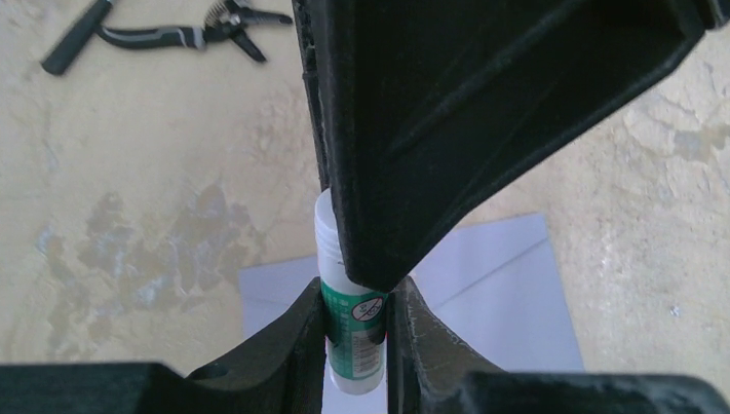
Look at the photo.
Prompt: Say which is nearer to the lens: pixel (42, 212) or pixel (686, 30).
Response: Pixel (686, 30).

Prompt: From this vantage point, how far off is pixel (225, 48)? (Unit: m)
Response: ~0.384 meters.

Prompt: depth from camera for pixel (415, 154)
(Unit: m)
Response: ~0.082 meters.

